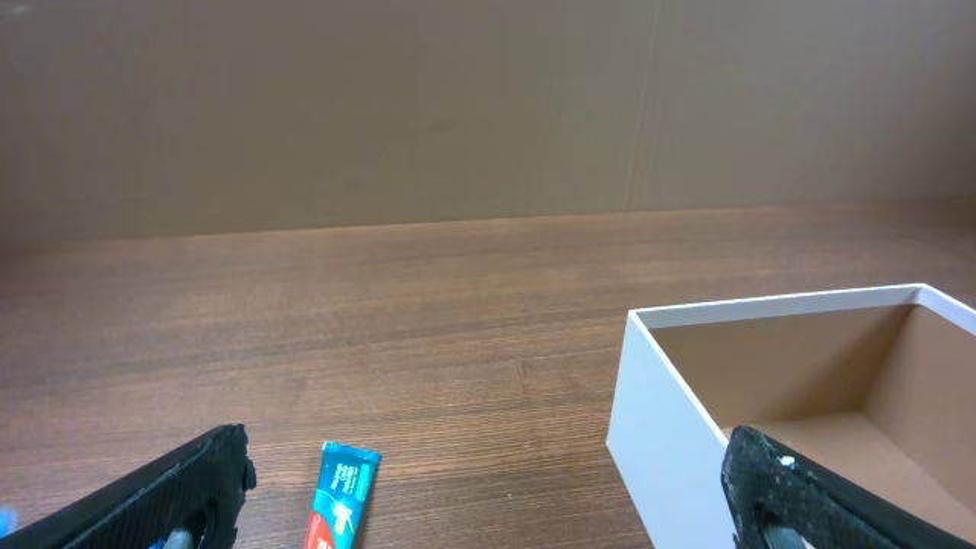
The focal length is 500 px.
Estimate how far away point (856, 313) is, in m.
0.291
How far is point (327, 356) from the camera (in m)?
0.392
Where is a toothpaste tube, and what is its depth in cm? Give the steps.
Location: (351, 464)
Opposite edges: (315, 494), (365, 503)
Size in pixels = √((365 - 315)² + (503 - 494)²) = 51 px
Real size ≈ 2.7 cm
Distance = focal length × real size / size in pixels = 500 × 2.7 / 51 = 26.5 cm
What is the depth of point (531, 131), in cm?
57.9
